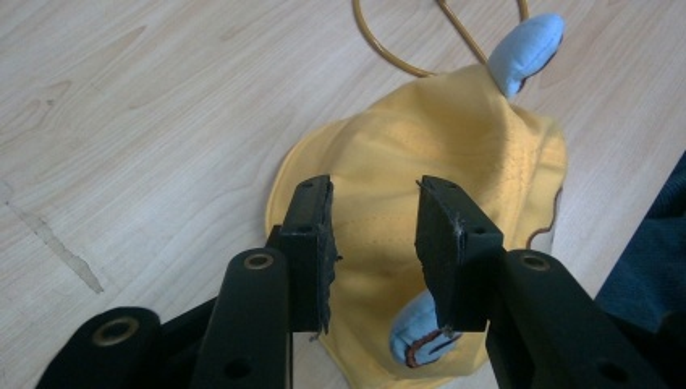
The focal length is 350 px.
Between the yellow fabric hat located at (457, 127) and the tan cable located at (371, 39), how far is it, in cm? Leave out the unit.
17
